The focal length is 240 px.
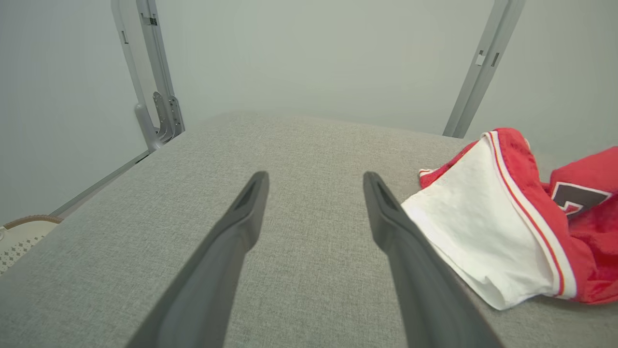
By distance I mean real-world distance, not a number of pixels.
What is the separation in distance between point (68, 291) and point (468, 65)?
32.56 inches

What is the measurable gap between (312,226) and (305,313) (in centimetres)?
7.8

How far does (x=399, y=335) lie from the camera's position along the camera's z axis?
0.17m

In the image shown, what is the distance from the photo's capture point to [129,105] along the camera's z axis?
2.118 ft

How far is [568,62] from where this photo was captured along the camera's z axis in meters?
0.54

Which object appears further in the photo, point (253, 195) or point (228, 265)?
point (253, 195)

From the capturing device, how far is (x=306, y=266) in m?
0.20

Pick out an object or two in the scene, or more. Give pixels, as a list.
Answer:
- garment (483, 227)

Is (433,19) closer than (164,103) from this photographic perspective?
Yes

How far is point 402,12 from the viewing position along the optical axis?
0.56 metres

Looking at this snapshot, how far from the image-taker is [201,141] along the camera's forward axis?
0.35 metres

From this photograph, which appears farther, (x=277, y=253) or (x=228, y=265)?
(x=277, y=253)

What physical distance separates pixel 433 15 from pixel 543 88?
1.165ft

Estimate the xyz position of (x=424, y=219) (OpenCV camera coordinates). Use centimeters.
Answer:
(11.7, 5.2, 24.0)

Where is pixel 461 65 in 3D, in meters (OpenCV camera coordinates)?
(0.399, -0.271, 0.609)

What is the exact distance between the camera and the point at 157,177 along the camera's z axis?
28.1 centimetres

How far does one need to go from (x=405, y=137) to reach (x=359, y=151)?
4.14 inches

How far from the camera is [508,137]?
0.723 feet
